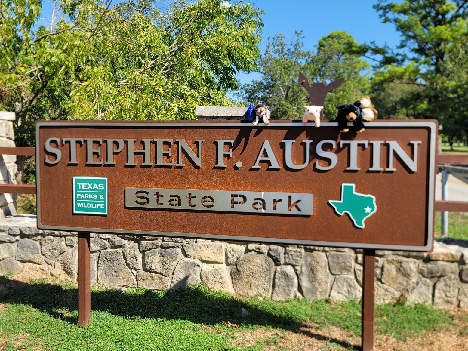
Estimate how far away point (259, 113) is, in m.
3.646
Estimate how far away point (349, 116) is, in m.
3.443
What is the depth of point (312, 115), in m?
3.482
